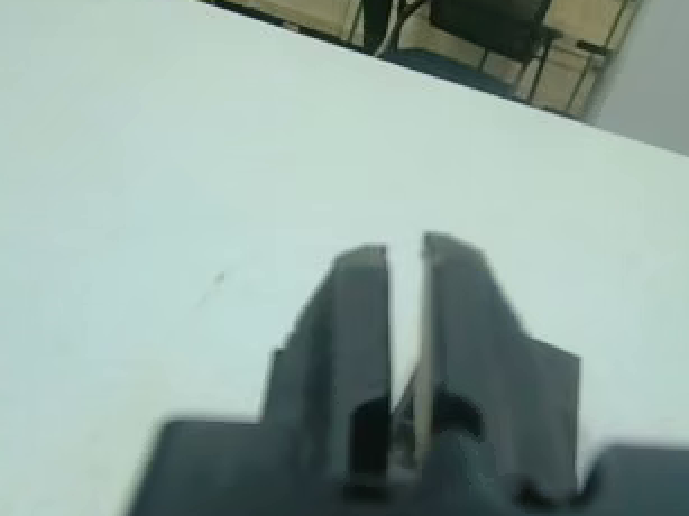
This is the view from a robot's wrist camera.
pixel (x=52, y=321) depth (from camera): 219 mm
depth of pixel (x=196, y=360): 219 mm
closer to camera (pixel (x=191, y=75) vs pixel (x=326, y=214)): pixel (x=326, y=214)
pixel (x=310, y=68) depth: 581 mm
